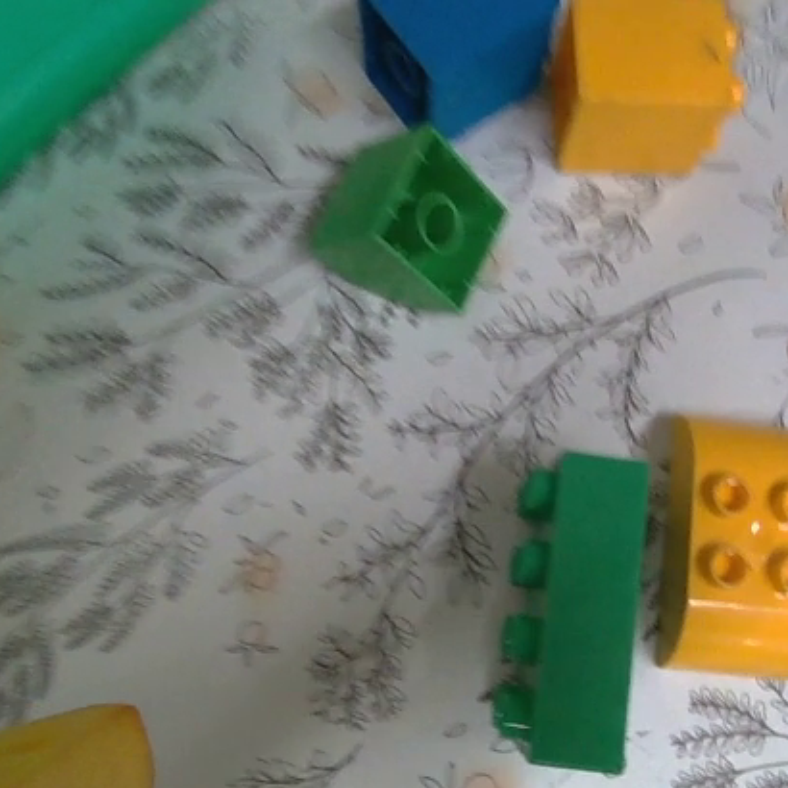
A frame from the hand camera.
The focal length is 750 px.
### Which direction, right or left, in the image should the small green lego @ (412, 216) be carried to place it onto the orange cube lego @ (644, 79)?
Right

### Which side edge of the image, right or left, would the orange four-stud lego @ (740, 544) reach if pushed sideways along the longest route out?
Left

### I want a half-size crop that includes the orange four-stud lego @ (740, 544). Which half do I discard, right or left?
Left

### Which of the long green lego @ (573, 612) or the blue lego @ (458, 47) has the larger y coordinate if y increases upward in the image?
The blue lego

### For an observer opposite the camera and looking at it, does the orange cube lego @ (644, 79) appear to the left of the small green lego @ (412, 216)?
Yes

